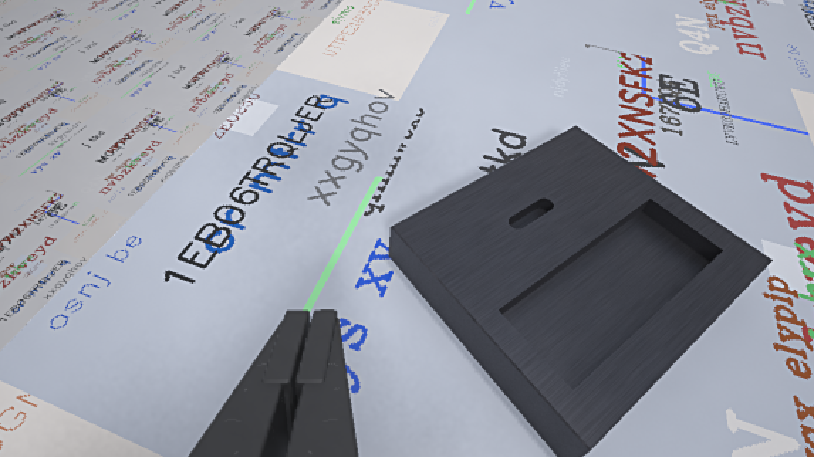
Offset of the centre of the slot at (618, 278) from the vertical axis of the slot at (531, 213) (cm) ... 3.5
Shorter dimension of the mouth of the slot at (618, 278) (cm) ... 2.9
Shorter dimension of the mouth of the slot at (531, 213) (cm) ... 0.6
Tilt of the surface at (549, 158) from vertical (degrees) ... 90
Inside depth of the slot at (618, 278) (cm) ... 0.7
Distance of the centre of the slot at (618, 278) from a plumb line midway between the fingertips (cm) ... 9.8
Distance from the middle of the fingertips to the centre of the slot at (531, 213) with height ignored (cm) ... 9.1
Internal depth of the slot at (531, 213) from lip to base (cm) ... 0.6
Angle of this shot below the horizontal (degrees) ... 52
